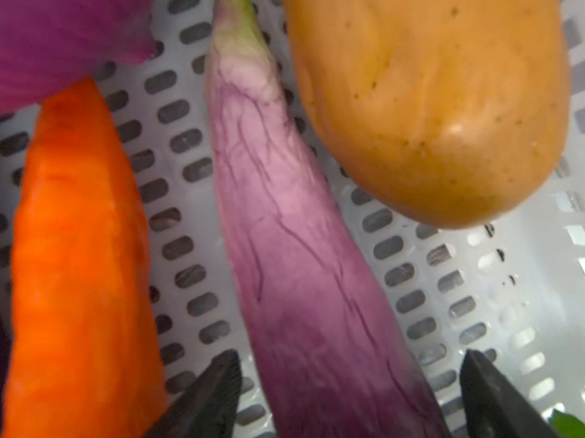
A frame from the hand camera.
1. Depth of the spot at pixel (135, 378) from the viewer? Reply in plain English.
From the viewpoint of this photo, the spot at pixel (135, 378) is 9.2 centimetres away.
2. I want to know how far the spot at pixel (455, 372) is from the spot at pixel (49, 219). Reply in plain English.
The real-world distance between the spot at pixel (455, 372) and the spot at pixel (49, 219) is approximately 12.7 centimetres.
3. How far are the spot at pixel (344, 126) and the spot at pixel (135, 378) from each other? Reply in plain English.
The direct distance between the spot at pixel (344, 126) and the spot at pixel (135, 378) works out to 8.0 centimetres.
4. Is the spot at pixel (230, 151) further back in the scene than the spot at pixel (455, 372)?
No
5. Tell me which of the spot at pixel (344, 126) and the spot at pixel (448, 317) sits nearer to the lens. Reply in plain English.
Of the spot at pixel (344, 126) and the spot at pixel (448, 317), the shallower in depth is the spot at pixel (344, 126).
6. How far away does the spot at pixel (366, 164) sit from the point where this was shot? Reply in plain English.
In camera coordinates, the spot at pixel (366, 164) has a depth of 6.6 centimetres.
